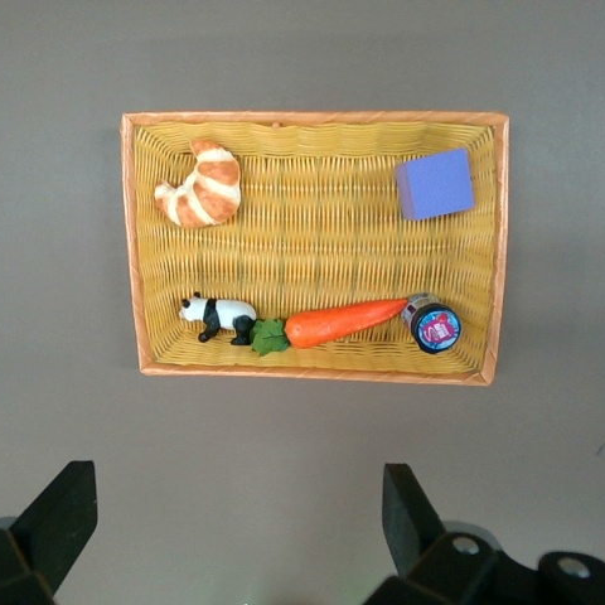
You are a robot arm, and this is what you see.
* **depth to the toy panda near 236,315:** 56.3 cm.
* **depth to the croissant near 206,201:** 52.4 cm.
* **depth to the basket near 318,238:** 57.2 cm.
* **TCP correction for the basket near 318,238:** Right by 6.6 cm / up by 10.7 cm.
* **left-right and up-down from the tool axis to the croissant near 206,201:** Left by 5.9 cm / up by 14.5 cm.
